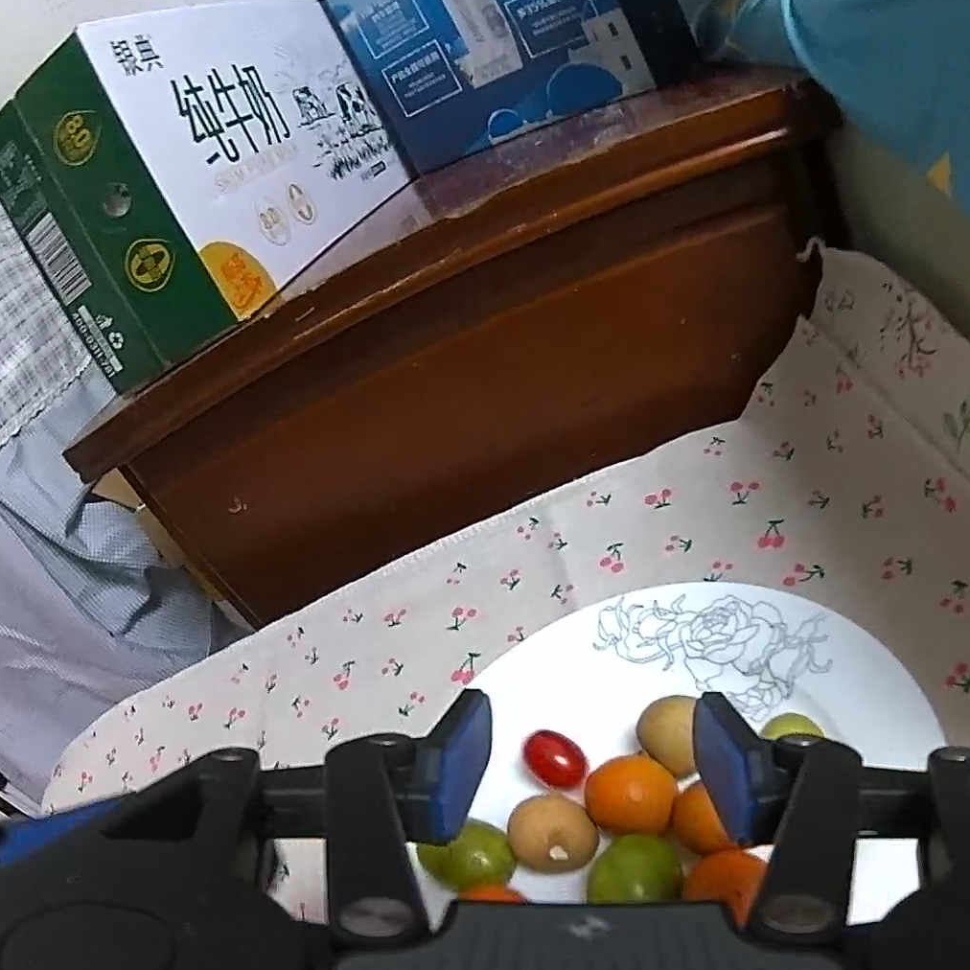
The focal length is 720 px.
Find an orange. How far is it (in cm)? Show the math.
Location: (631, 792)
Endpoints: (584, 792), (676, 795)
Size in the image = sqrt((676 - 584)**2 + (795 - 792)**2) = 92 px
True size ~ 2.9 cm
Depth = focal length * true size / size in the image = 720 * 2.9 / 92 = 22.7 cm
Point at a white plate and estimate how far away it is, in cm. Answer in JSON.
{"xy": [583, 680], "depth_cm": 28.4}
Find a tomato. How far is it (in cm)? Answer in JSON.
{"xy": [556, 762], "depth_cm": 24.7}
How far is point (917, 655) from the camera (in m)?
0.240
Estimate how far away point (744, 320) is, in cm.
35.6
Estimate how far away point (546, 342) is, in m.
0.362
